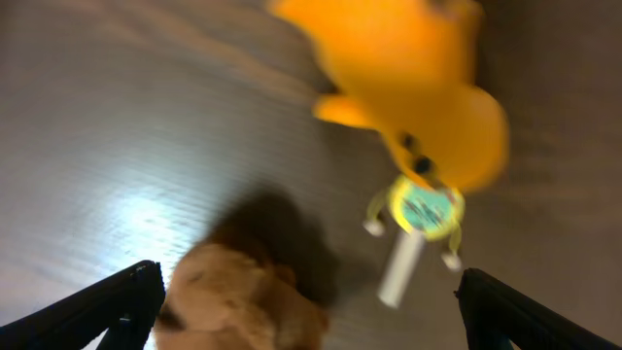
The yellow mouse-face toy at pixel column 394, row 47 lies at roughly 5.9in from the camera.
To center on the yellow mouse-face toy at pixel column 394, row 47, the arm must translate right.
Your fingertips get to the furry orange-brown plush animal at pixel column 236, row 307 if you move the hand 1.5in left, 2.4in down and 1.9in forward.
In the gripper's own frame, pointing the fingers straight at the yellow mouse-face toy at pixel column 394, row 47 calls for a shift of 1.6in right and 2.5in up.
